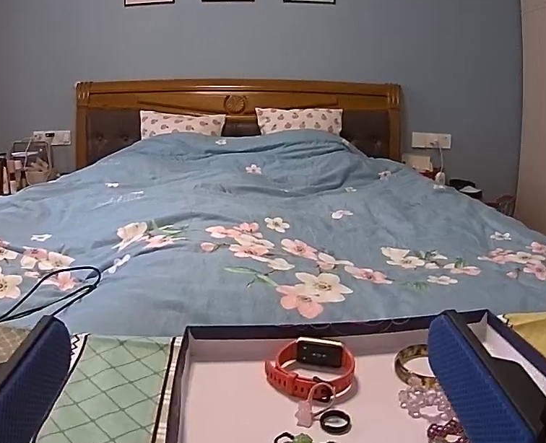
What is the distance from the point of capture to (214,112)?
228.8 centimetres

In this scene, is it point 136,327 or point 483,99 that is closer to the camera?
point 136,327

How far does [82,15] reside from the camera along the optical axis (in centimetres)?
220.7

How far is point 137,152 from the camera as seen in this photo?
1.984 meters

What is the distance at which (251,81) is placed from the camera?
7.533 ft

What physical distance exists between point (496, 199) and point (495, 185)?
0.306 ft

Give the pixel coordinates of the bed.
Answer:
[245, 231]

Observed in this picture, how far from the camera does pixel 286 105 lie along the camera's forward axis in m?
2.288

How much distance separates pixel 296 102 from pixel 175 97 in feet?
2.121

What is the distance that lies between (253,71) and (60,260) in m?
1.756

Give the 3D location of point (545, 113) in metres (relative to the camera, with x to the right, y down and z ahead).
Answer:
(1.599, -0.596, 2.187)

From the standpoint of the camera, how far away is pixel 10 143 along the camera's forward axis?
236.6 cm

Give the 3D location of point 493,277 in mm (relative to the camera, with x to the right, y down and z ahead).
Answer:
(435, 115, 797)

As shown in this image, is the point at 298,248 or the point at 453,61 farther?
the point at 453,61

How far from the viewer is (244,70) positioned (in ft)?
7.651

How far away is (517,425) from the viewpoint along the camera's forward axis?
2.69 inches

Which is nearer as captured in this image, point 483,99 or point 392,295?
point 392,295

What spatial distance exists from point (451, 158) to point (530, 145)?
533 millimetres
